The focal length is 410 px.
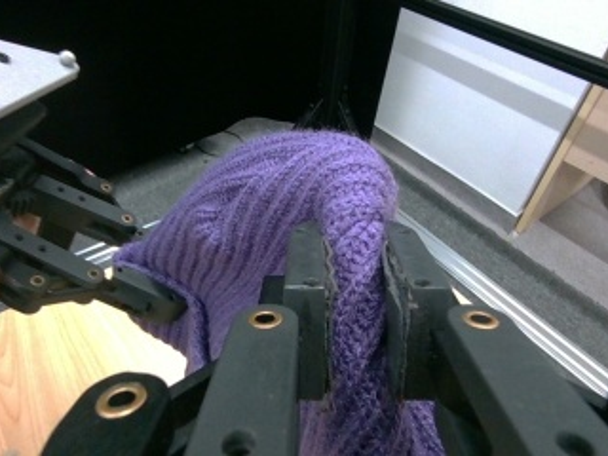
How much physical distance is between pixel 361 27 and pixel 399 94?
1.292ft

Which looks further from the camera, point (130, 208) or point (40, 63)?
point (130, 208)

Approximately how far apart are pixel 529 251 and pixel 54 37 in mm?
1623

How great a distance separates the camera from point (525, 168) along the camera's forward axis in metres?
1.334

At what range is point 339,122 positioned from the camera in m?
1.521

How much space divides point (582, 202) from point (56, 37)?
1.915 m

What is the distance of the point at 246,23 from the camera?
1.515m

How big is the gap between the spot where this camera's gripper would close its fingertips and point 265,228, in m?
0.048

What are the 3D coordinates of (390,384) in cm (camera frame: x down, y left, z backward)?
(3.2, -1.8, -8.5)

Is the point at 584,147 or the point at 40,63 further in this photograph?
the point at 584,147

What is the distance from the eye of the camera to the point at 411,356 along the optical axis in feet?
0.251

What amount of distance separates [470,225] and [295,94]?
0.936 m

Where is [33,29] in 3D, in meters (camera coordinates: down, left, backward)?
(-0.537, 0.731, -1.127)

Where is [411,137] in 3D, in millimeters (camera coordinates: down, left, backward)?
(-369, -440, -1676)

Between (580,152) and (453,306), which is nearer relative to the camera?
(453,306)

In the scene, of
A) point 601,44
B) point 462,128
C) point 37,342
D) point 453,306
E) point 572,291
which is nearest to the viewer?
point 453,306

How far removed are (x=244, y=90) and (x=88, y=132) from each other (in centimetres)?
61.3

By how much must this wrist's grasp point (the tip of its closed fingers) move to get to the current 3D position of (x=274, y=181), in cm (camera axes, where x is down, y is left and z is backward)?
(-2.2, 2.2, -3.0)

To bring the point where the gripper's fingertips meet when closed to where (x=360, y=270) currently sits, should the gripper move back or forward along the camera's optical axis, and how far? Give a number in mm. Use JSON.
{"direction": "back", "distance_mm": 21}

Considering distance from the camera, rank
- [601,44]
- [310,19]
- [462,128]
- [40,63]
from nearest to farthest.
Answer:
[40,63] → [601,44] → [462,128] → [310,19]

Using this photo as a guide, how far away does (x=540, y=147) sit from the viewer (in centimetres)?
126.5

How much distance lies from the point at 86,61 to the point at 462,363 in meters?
1.473

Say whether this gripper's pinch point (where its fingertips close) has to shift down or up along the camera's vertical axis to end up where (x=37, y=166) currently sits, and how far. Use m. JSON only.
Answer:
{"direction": "up", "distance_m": 0.037}

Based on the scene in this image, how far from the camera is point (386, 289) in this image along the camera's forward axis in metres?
0.088

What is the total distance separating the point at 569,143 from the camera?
1.205 metres

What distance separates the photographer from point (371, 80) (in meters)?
1.364

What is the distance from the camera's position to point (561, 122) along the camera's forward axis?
1185 mm
